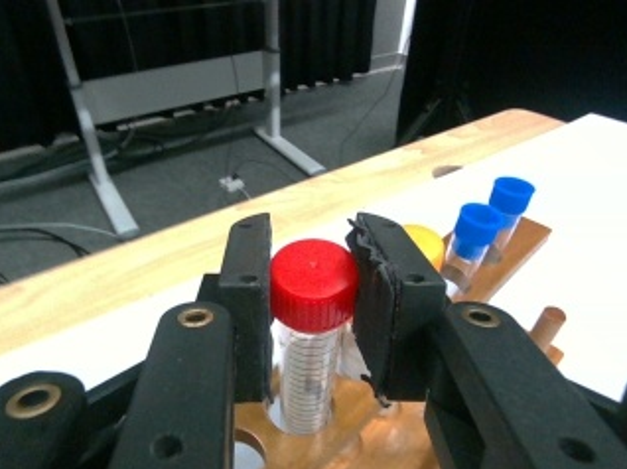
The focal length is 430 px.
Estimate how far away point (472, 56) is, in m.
1.337
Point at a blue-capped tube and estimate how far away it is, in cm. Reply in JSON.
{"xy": [511, 194], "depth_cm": 17.9}
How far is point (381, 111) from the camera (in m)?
2.170
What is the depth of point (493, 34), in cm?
124.7
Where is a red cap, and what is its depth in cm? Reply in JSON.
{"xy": [314, 265], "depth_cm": 9.3}
